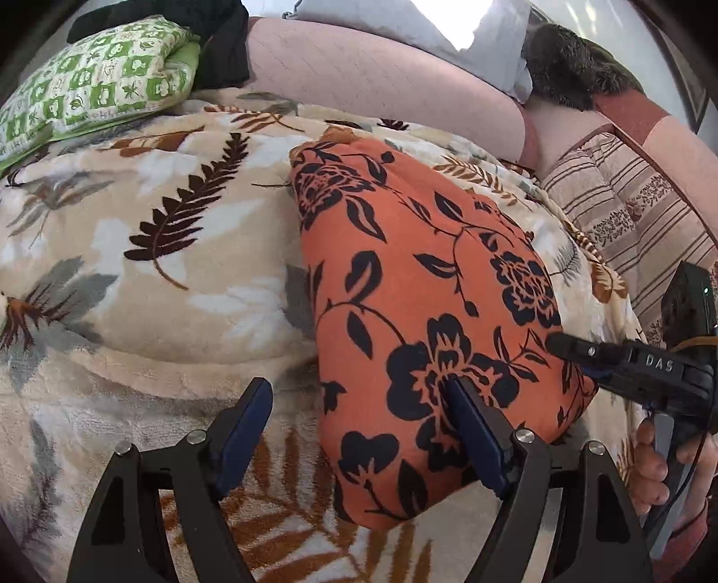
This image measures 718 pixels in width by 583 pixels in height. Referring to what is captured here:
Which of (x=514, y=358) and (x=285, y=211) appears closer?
(x=514, y=358)

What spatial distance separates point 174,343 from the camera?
134mm

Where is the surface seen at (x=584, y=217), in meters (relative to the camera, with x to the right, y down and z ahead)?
(0.517, -0.206, 0.443)

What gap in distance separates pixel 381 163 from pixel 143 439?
240 mm

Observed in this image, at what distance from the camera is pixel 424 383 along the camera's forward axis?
10.4 centimetres

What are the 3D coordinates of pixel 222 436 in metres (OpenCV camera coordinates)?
(-0.043, 0.040, 0.072)

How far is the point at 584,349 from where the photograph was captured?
0.475 feet

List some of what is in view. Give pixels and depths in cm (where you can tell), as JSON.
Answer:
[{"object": "leaf-print blanket", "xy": [157, 251], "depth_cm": 16.2}, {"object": "pink bolster", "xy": [380, 75], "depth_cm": 35.8}, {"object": "striped cushion", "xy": [628, 210]}, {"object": "green checked pillow", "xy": [94, 85]}]

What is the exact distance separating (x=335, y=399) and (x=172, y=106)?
19.05 inches

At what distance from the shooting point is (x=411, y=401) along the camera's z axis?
0.322 ft

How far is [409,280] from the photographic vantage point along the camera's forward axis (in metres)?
0.129

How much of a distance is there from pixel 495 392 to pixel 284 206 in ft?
0.710

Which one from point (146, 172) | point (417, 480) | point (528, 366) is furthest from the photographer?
point (146, 172)

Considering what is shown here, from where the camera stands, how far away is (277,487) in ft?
0.359

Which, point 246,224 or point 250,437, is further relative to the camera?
point 246,224

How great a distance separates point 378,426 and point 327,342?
0.041m

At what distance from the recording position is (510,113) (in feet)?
1.458

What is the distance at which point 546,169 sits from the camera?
525 millimetres
